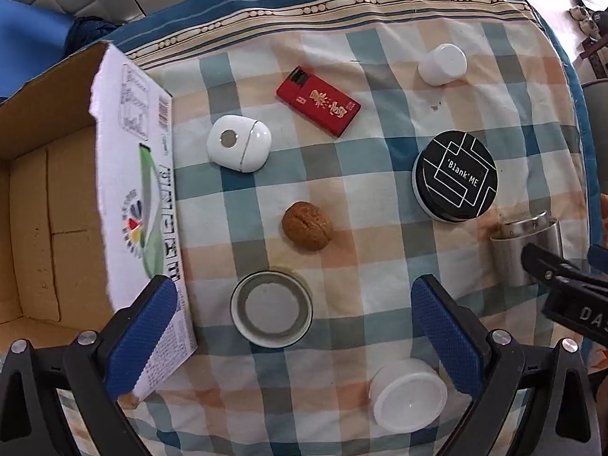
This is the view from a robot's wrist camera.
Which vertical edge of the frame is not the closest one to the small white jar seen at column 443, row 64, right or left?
Left.

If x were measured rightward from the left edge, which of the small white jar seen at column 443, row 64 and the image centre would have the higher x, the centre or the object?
The object.

